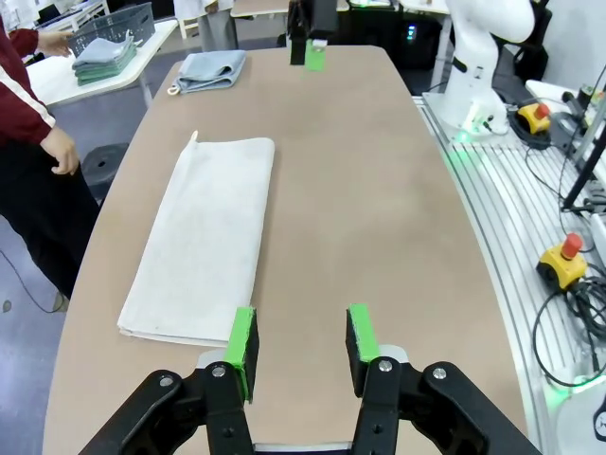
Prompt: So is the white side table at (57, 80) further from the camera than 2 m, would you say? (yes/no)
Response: no

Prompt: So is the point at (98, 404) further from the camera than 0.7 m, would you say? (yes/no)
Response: no

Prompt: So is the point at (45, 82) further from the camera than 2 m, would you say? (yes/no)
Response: no

